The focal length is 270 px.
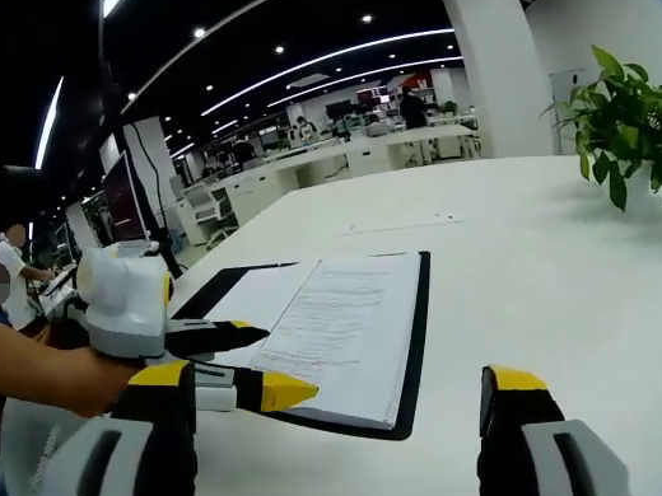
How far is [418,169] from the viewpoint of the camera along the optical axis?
1005 mm

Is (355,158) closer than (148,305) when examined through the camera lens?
No

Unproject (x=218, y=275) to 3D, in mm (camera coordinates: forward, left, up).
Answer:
(612, 274, -66)

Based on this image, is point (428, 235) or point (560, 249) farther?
point (428, 235)

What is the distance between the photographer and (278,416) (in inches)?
9.14

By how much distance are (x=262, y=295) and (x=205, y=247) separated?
10.896 feet

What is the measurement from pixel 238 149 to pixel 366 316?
5.19 m

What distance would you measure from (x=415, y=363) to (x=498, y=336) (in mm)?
98

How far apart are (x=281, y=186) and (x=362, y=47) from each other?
3.56 m

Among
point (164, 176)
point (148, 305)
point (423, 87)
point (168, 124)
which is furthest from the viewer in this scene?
point (423, 87)

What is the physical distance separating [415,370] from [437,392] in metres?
0.04

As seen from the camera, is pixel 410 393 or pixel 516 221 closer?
pixel 410 393

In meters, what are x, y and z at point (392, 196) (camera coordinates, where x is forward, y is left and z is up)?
(0.772, -0.183, 0.153)

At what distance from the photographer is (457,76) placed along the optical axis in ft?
16.99

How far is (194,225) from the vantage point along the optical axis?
3.33 meters

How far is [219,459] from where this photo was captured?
18.8 centimetres

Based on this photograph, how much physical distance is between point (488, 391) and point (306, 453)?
0.617 feet

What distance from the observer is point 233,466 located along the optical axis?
0.18m

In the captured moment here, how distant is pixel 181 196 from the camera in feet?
11.36

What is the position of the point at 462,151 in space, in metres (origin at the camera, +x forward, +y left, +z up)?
(4.206, -2.363, 1.743)

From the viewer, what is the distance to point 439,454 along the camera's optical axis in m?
0.15

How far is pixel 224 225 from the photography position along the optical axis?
3.38 metres

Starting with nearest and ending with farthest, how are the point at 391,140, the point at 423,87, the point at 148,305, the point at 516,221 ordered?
1. the point at 148,305
2. the point at 516,221
3. the point at 391,140
4. the point at 423,87
